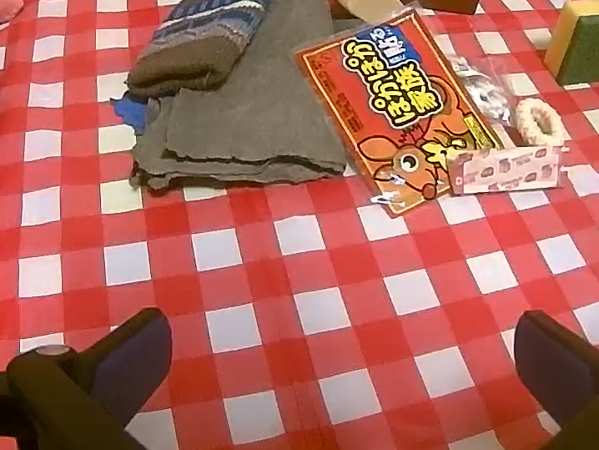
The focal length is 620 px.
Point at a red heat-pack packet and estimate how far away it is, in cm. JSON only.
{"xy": [396, 104], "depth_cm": 44.3}
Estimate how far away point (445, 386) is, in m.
0.333
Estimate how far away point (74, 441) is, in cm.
7.0
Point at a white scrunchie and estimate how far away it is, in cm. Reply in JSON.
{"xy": [540, 123], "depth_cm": 48.0}
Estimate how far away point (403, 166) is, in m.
0.425
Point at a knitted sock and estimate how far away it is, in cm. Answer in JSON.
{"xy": [213, 29], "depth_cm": 42.6}
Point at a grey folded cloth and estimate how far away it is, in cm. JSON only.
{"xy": [238, 104], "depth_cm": 42.0}
